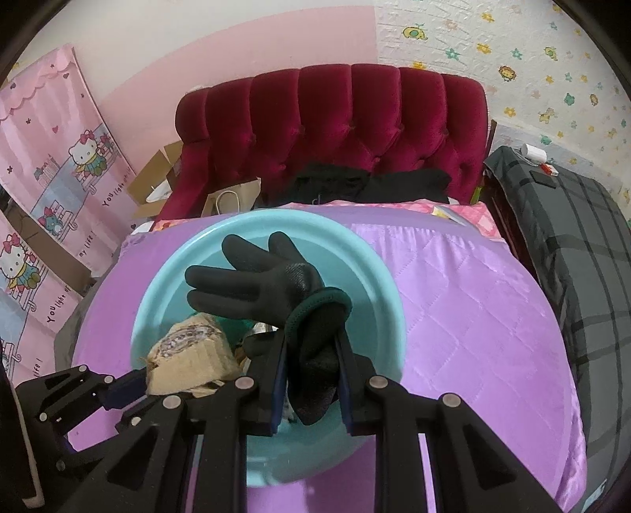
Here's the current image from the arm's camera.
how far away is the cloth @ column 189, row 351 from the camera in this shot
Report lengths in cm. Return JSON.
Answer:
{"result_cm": 12.5}
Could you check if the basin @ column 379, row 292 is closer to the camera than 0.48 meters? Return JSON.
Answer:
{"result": true}
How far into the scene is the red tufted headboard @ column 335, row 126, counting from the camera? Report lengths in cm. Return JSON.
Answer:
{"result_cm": 74.6}
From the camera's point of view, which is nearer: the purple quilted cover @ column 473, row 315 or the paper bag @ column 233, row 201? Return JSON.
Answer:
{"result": "purple quilted cover"}
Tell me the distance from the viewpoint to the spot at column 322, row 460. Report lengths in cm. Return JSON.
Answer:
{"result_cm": 13.4}
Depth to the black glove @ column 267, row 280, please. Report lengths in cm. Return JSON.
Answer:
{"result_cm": 13.6}
